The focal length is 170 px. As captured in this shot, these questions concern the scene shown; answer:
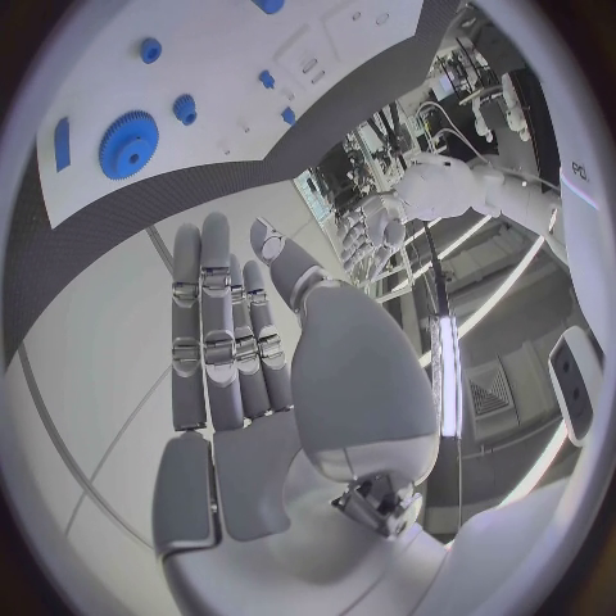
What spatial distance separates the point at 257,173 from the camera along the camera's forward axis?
376 millimetres

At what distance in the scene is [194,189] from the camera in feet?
0.769

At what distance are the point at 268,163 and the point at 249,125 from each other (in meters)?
0.190

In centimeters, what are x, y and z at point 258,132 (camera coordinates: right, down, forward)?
(-7.1, -23.0, 22.2)

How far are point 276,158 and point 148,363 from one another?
0.857m

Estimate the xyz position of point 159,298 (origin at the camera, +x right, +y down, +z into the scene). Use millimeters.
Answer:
(-729, -41, 711)

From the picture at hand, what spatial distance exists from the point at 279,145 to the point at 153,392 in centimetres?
93.1

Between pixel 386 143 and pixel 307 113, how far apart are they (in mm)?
562

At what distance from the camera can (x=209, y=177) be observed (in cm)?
24.4

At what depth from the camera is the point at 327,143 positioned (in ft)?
1.570

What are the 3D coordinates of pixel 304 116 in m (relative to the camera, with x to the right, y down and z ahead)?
(0.005, -0.302, 0.260)

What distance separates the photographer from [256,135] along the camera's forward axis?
22.3cm

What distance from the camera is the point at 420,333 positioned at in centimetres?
215.4

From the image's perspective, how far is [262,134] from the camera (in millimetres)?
232

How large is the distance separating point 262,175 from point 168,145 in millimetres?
323

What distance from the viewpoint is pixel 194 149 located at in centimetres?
15.5

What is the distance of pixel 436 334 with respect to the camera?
52.6 centimetres
